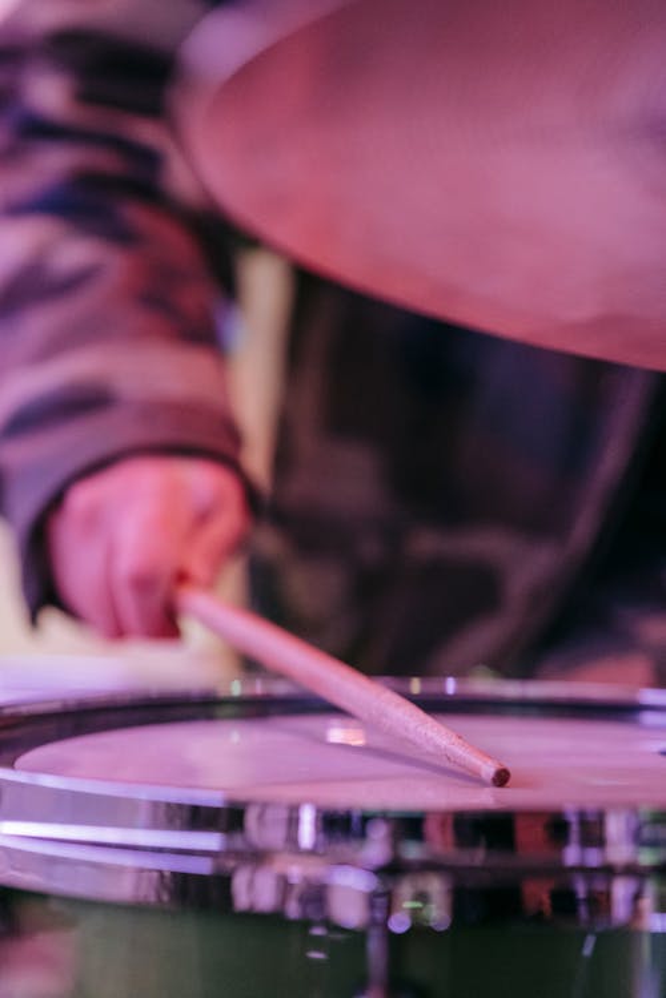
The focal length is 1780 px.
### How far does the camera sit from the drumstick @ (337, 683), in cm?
88.4

